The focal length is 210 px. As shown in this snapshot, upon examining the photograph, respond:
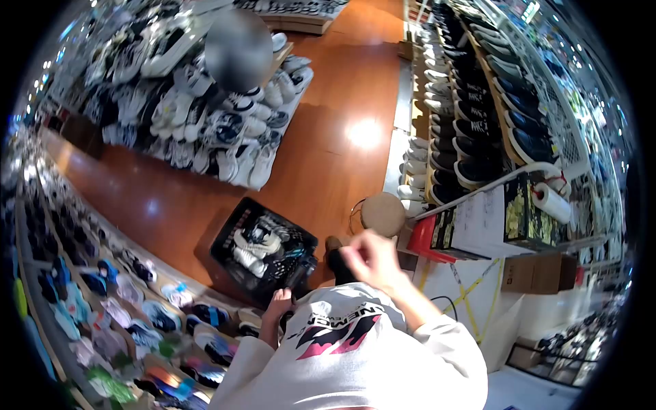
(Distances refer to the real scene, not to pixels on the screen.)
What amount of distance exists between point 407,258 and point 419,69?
1727 millimetres

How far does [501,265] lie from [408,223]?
1050 millimetres

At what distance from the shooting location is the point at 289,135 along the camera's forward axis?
4.864 ft

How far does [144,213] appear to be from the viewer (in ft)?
5.19

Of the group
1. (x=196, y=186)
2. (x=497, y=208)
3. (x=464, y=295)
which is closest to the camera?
(x=497, y=208)

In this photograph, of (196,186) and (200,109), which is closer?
(200,109)

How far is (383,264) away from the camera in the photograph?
31.5cm

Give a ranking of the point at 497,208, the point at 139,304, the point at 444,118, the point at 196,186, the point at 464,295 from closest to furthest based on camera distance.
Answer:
the point at 497,208
the point at 139,304
the point at 444,118
the point at 464,295
the point at 196,186

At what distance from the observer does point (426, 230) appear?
117.6 cm

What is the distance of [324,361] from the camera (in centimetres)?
22.5

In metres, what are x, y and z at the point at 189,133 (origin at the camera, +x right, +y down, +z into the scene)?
(-0.590, -0.317, 0.770)

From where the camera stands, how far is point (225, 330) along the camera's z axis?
0.85 m

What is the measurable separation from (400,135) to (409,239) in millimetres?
798

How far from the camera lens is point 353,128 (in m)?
1.51

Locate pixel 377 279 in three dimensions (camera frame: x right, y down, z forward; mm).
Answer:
(89, 121, 310)

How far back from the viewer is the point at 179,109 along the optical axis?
0.67m

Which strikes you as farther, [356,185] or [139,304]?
[356,185]

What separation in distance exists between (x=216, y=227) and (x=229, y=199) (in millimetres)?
256

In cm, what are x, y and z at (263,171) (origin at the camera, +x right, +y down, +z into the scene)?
(-29.5, -16.2, 103.8)

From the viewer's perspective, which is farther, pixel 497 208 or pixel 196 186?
pixel 196 186

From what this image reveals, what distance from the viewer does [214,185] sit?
1462 mm

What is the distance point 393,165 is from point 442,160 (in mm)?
493

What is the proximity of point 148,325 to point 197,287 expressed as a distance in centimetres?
45.9
